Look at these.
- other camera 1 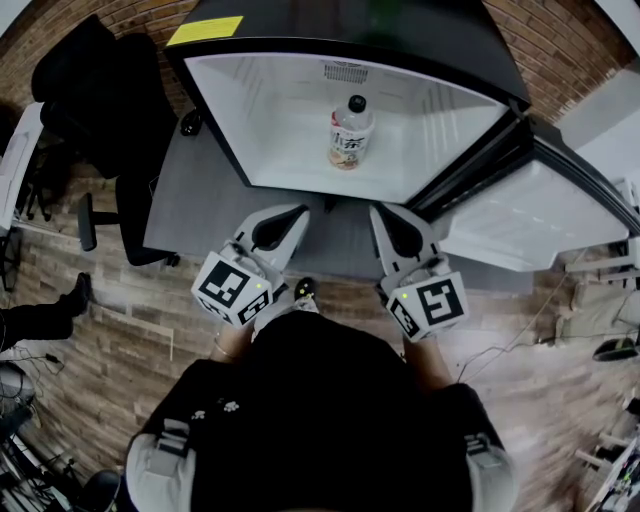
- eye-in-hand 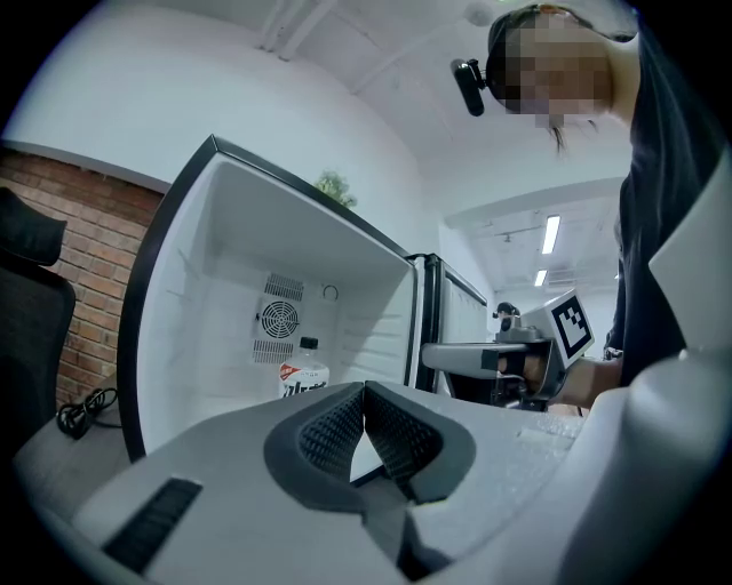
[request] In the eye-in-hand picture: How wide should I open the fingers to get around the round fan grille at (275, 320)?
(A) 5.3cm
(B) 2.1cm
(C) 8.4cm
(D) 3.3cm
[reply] (C) 8.4cm
